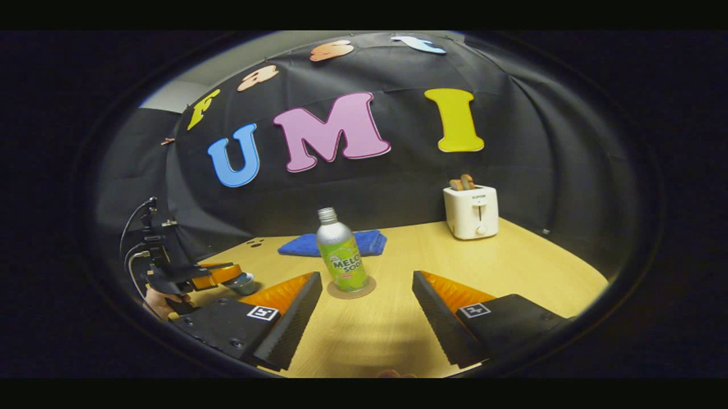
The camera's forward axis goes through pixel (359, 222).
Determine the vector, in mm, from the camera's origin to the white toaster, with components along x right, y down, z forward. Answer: (304, -53, 444)
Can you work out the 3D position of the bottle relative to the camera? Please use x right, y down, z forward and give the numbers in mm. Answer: (-36, 44, 304)
